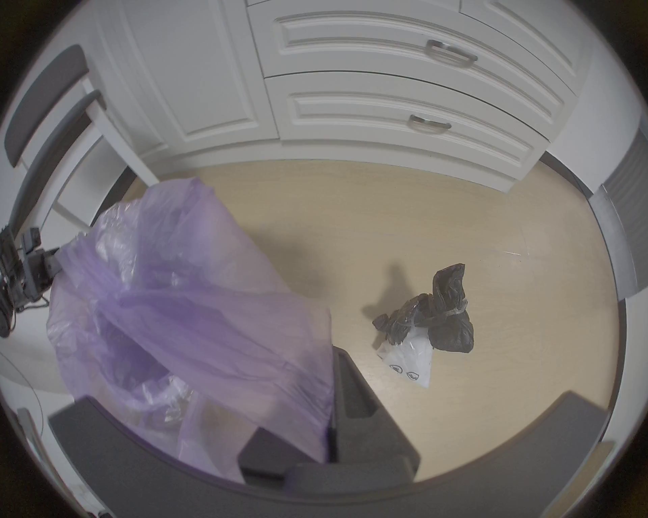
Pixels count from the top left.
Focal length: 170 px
From the camera's viewpoint, the farther of point column 177, row 159 and point column 359, row 212 is point column 177, row 159.
Point column 453, row 327 has a depth from the camera of 17.0 cm.
Going straight from point column 359, row 212 to point column 358, row 259 covers 12.6 cm.
Of point column 267, row 145 and point column 470, row 256, the one sitting further away is point column 267, row 145.
The camera sees point column 373, row 138 at a depth of 40.4 cm.
The distance from point column 373, row 138 to point column 470, row 256 is 39.7 cm.
Point column 358, row 259 has a depth from the camera of 37.2 cm.
